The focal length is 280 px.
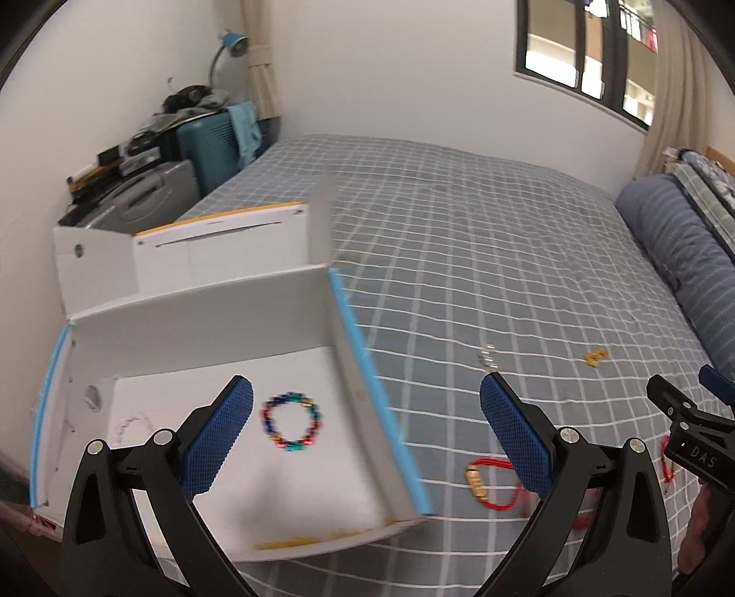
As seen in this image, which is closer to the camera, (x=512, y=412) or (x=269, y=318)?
(x=512, y=412)

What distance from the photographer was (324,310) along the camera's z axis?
0.998 feet

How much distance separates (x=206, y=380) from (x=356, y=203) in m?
0.552

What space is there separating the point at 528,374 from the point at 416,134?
1.018 m

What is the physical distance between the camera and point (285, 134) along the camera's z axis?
1.085m

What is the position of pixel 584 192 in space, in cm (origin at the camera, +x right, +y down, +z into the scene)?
(86.3, -43.3, 80.4)

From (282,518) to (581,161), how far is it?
1.422 metres

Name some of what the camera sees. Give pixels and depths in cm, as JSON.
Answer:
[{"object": "open white box", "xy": [138, 330], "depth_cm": 23.8}]

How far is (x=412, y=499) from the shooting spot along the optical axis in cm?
12.8

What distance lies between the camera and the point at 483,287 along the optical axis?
0.450 meters

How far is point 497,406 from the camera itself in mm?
92

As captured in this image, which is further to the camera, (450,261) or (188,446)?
(450,261)

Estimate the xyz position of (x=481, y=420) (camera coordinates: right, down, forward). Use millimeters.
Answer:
(126, 130, 271)

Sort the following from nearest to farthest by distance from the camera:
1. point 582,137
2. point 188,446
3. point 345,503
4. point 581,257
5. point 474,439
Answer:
point 188,446, point 345,503, point 474,439, point 581,257, point 582,137

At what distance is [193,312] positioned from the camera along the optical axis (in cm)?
25.2

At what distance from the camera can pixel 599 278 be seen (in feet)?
1.652

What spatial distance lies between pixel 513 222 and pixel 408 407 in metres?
0.606

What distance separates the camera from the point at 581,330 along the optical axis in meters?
0.375
